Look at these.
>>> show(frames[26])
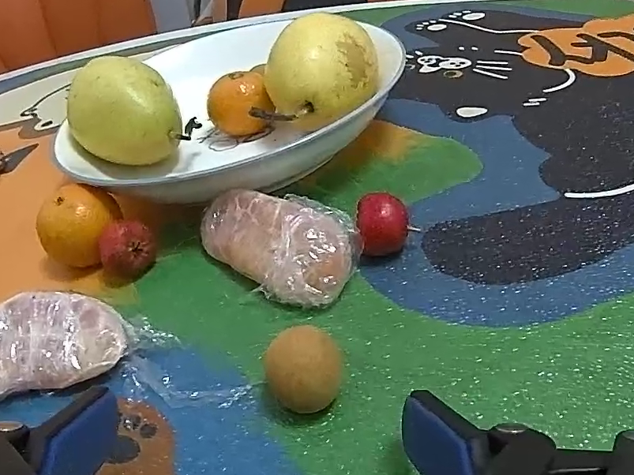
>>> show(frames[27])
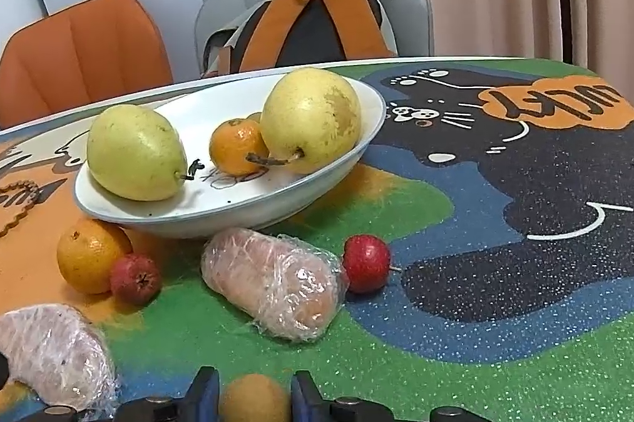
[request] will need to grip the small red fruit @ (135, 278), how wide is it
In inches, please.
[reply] around 1.1 in
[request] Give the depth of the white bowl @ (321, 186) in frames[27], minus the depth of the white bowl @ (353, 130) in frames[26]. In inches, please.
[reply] -1.6 in
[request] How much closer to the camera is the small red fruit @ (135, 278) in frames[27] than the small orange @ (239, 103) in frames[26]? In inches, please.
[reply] 3.6 in
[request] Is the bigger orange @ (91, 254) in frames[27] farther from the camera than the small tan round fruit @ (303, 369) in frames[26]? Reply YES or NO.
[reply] YES
